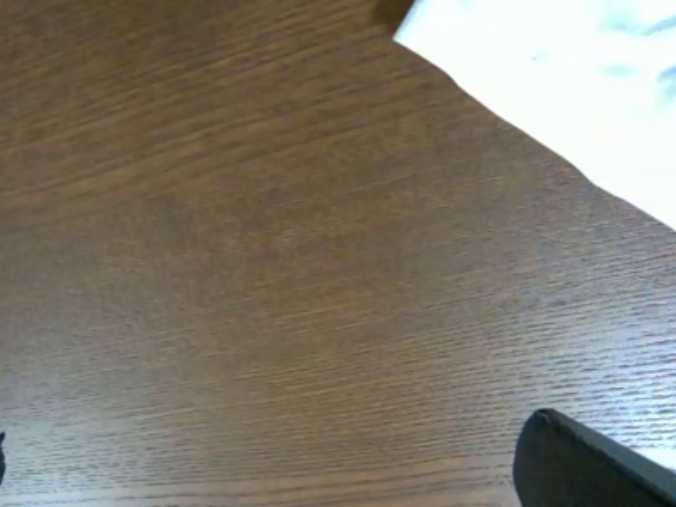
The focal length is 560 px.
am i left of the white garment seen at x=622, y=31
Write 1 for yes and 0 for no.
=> 1
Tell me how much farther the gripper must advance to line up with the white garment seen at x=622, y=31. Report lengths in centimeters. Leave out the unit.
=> 11.1
